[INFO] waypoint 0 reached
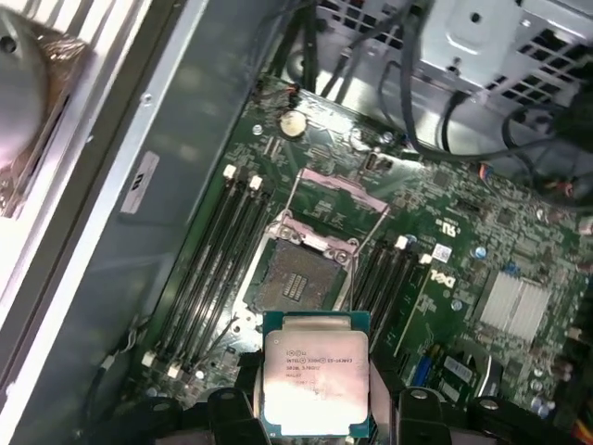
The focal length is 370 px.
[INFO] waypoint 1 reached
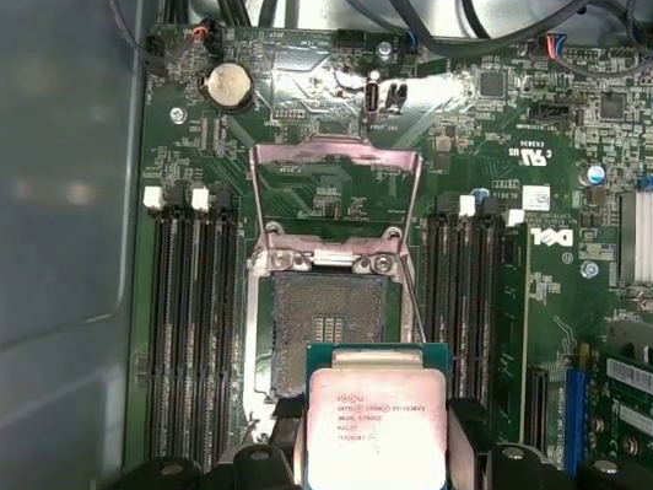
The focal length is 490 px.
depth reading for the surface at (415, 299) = 222 millimeters
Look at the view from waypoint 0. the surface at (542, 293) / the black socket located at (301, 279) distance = 184 millimeters
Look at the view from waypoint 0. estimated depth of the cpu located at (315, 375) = 145 millimeters
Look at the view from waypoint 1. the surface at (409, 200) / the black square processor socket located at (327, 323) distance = 68 millimeters
